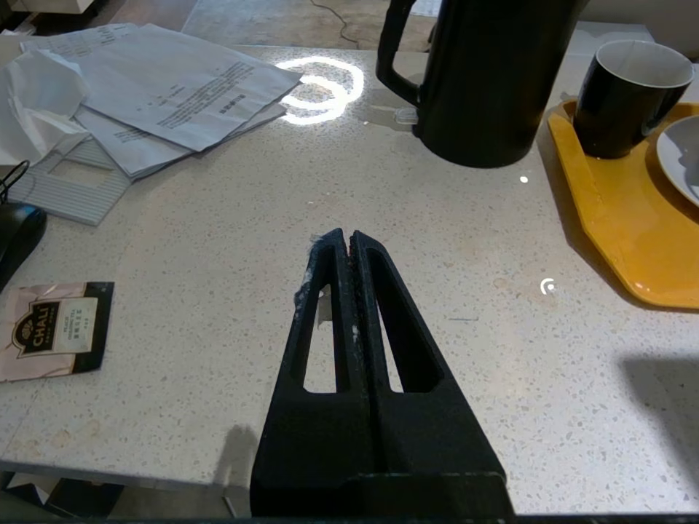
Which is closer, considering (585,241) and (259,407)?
(259,407)

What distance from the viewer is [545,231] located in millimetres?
483

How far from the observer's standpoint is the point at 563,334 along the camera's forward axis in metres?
0.411

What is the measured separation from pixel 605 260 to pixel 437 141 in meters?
0.212

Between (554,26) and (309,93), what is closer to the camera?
(554,26)

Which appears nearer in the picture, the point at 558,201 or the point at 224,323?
the point at 224,323

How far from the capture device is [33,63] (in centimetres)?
54.3

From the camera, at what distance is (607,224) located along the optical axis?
0.455m

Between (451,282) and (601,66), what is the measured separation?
0.272 meters

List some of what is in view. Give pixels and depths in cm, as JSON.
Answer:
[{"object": "tea packet", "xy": [52, 331], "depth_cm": 37.9}]

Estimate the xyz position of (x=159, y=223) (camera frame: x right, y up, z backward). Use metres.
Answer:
(-0.195, 0.039, -0.460)

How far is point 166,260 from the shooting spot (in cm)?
43.2

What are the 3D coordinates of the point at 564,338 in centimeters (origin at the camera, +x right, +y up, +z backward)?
(17.8, -6.4, -40.8)

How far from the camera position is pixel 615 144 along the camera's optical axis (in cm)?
53.5

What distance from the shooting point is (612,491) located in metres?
0.339

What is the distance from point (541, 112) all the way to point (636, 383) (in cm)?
28.4

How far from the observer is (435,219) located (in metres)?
0.485

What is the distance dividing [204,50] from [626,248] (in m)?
0.596
